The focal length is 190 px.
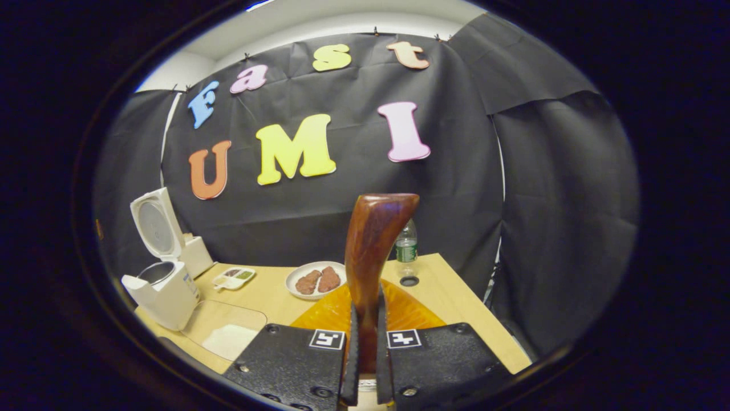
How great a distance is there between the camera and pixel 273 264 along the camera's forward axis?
0.718m

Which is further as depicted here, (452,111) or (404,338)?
(452,111)

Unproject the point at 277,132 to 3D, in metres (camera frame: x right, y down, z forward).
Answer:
(-0.369, -0.366, 0.643)

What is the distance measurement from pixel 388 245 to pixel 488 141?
2.784 ft

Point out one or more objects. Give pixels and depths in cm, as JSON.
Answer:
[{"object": "plate", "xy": [297, 275], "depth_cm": 52.4}, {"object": "wooden spoon", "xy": [373, 245], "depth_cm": 8.4}]

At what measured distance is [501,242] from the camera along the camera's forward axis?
71.8cm

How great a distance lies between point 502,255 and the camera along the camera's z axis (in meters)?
0.711

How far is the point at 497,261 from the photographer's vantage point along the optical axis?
75.8 cm

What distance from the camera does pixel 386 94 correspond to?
0.624 metres

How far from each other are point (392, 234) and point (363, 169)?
61.6 cm

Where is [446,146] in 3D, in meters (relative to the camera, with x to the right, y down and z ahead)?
(0.327, -0.292, 0.655)

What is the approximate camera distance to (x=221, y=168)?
2.087 ft

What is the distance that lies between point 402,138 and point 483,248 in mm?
685

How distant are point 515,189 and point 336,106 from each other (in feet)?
2.803

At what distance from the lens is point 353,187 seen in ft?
2.234

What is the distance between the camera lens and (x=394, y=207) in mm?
81

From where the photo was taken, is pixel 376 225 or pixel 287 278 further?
pixel 287 278

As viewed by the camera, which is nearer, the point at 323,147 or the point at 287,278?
the point at 287,278
